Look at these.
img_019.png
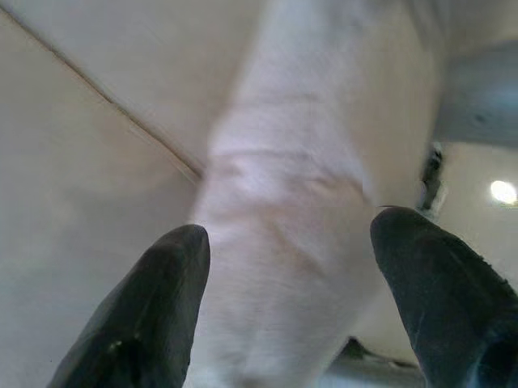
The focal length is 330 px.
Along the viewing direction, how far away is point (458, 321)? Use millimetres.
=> 64 millimetres, roughly.
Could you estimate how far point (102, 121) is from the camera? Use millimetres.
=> 340 millimetres from the camera.
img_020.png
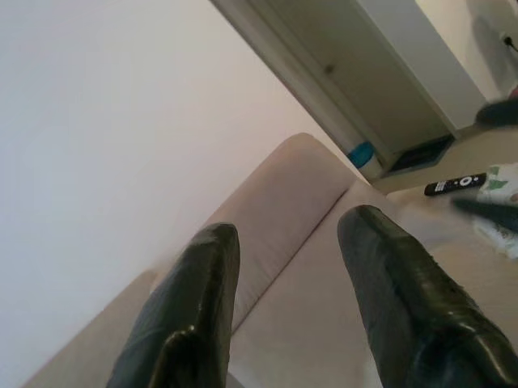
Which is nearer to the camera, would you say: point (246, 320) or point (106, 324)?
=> Point (246, 320) is closer to the camera.
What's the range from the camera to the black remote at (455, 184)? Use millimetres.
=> Somewhere near 800 millimetres.
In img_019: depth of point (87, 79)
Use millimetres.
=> 365 millimetres from the camera.
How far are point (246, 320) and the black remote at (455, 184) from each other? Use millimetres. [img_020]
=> It comes to 598 millimetres.
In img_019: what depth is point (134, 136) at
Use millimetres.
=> Maybe 336 millimetres.
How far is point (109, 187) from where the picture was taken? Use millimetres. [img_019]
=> Roughly 308 millimetres.
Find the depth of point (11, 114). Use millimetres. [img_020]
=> Around 847 millimetres.
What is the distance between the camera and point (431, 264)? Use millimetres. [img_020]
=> About 66 millimetres.
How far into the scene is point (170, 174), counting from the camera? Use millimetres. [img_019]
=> Maybe 327 millimetres.
